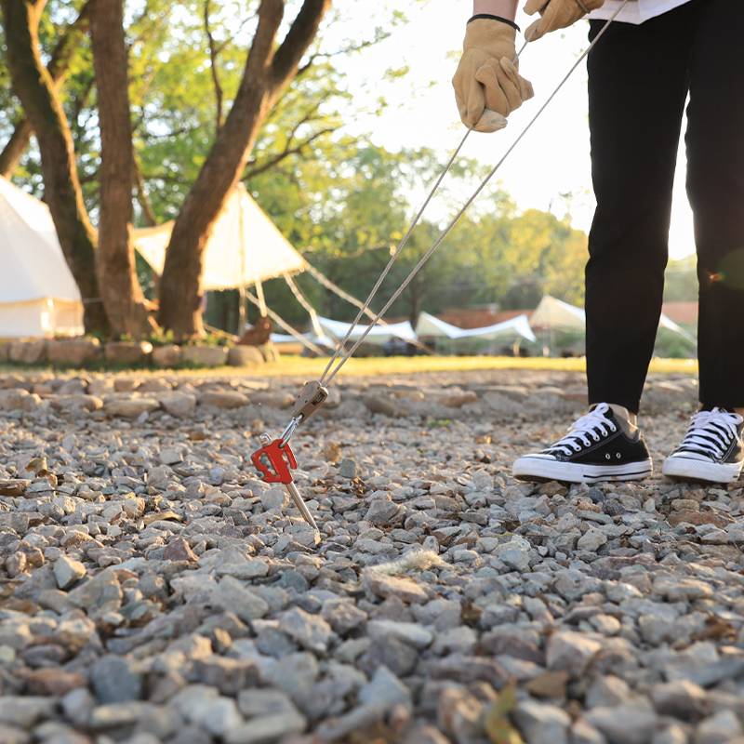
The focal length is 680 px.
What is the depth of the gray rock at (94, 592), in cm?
91.0
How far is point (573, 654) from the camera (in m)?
0.723
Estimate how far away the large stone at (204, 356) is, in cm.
577.3
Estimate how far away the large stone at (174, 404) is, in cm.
286.9
